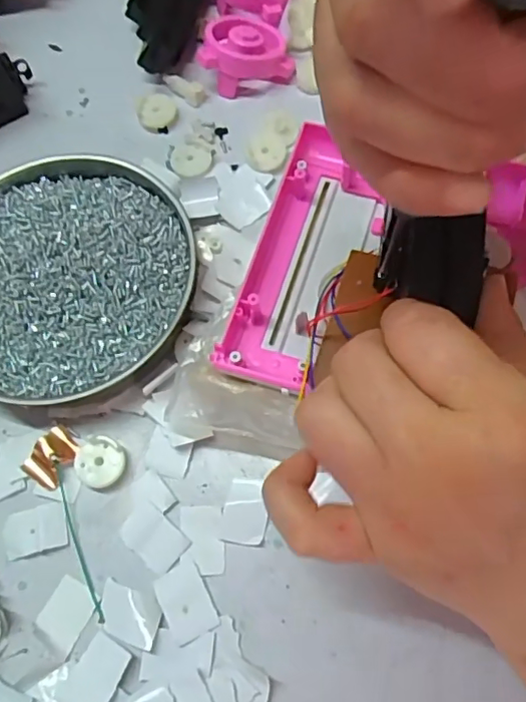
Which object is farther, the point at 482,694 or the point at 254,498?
the point at 254,498

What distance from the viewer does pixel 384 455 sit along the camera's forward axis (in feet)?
0.548

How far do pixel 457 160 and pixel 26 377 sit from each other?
0.223 meters

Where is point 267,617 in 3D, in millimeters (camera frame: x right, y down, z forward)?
(2, 113, 238)

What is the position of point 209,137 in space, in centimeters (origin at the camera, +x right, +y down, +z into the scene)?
(-3.1, -12.5, 33.8)

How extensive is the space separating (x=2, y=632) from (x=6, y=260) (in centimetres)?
17.5

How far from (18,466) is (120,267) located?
0.108 meters

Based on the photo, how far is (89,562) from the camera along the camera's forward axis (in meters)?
0.252

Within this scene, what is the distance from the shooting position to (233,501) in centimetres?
25.6

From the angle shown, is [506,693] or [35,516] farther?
[35,516]

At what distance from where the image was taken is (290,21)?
0.357m

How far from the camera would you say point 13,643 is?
24.1 cm

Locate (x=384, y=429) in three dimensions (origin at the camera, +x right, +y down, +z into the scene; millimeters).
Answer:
(36, 23, 167)

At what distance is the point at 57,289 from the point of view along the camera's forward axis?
294mm

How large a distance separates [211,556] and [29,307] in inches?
6.05

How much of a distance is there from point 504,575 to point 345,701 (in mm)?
101

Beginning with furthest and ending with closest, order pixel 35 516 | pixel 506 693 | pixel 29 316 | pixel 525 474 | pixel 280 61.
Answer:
pixel 280 61, pixel 29 316, pixel 35 516, pixel 506 693, pixel 525 474

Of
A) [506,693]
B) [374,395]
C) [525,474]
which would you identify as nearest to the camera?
[525,474]

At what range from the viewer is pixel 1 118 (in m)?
0.351

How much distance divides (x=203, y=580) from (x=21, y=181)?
0.753 ft

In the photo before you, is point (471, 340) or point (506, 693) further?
point (506, 693)

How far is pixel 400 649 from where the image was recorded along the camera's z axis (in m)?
0.226

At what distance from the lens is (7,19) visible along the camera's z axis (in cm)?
39.2
